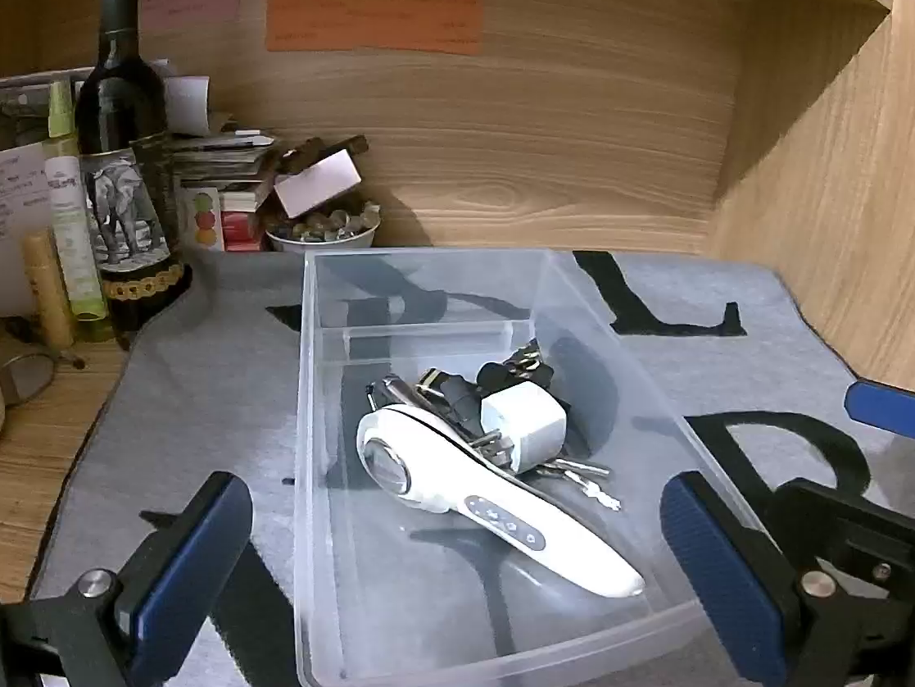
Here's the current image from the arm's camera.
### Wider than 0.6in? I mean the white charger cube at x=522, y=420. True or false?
true

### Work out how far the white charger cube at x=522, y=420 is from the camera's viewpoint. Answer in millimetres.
236mm

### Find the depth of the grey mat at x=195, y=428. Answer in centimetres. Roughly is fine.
26cm

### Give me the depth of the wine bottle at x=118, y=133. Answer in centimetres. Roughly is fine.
25cm

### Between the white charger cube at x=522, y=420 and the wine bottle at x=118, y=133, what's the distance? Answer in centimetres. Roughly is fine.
30cm

